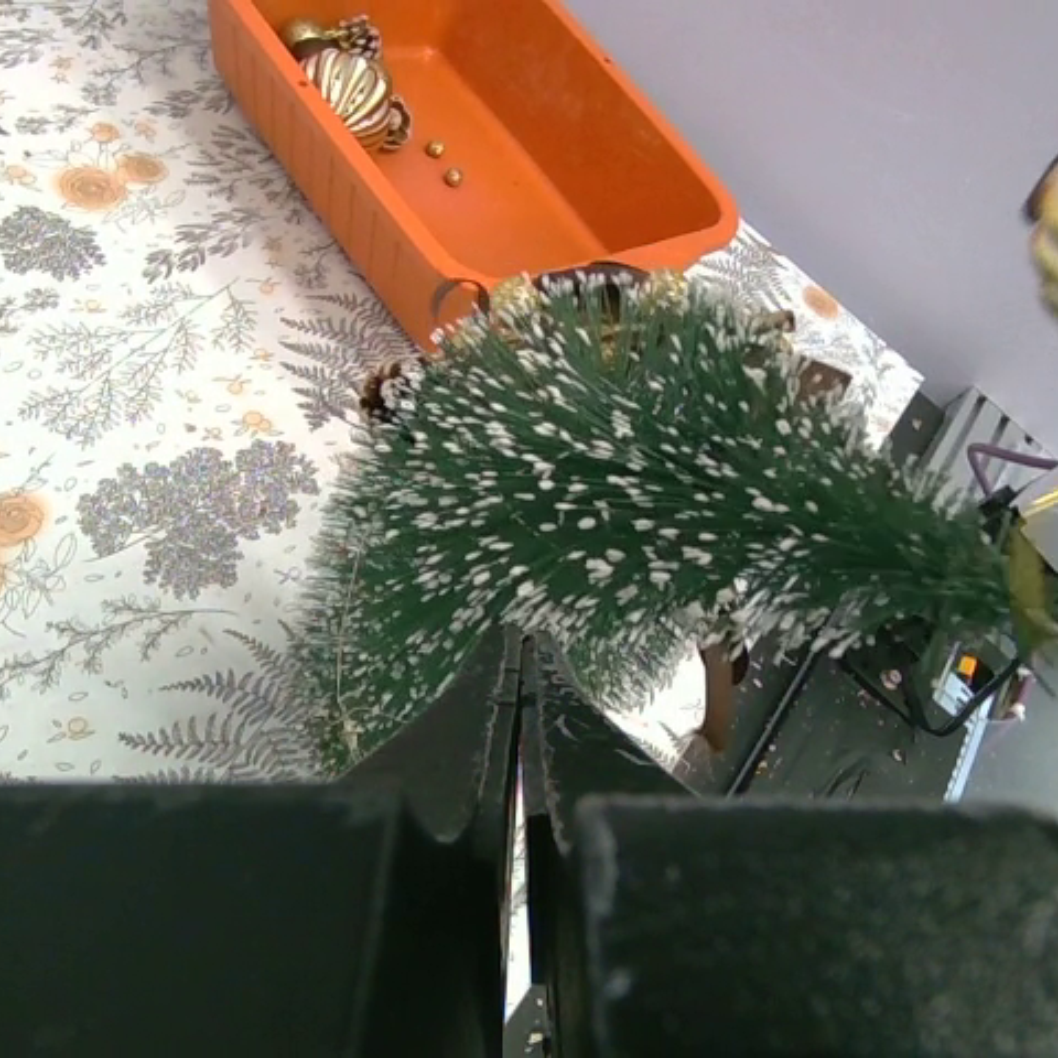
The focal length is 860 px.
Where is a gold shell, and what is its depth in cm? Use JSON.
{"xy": [355, 87], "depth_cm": 59.6}
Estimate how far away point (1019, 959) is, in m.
0.030
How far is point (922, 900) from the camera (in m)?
0.031
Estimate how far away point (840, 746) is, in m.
0.558
